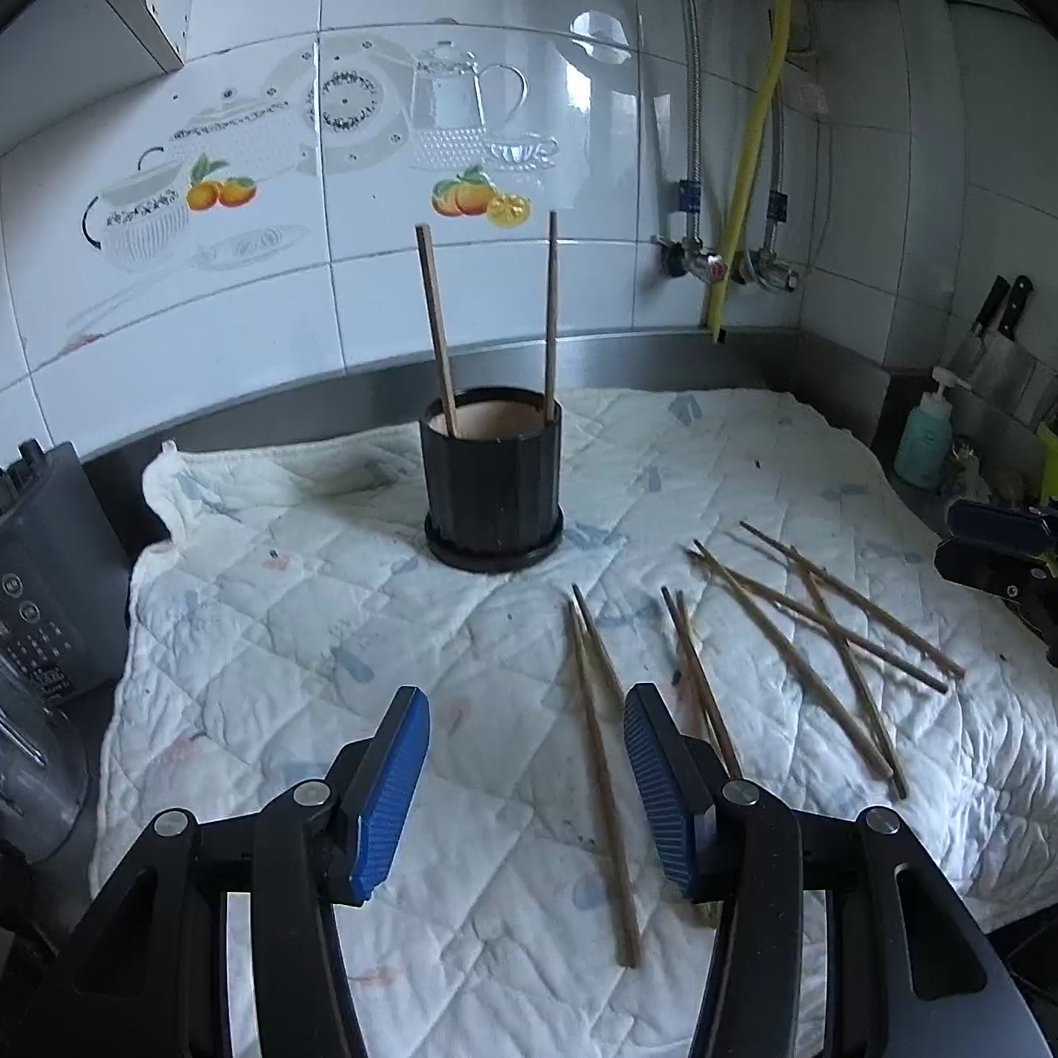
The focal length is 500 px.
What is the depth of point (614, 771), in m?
0.252
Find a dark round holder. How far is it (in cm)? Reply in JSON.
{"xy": [491, 479], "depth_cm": 33.5}
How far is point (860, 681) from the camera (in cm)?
28.0
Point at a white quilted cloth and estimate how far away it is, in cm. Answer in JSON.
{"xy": [296, 592], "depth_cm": 36.1}
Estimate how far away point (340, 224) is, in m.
0.351
